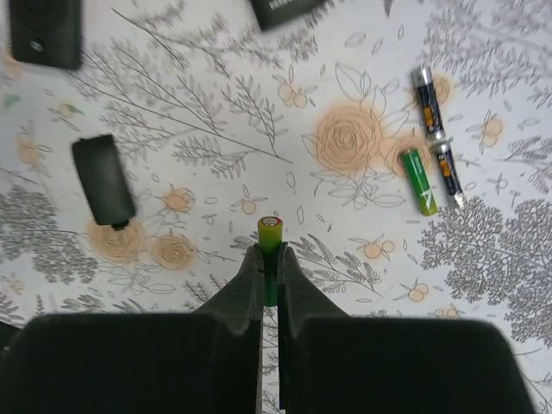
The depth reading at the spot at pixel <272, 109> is 20.9 centimeters.
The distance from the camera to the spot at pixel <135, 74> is 20.6 centimeters.
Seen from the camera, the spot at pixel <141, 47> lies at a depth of 20.2 centimeters.
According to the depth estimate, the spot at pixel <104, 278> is 24.8 centimeters from the camera.
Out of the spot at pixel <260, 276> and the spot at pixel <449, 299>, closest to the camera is the spot at pixel <260, 276>.
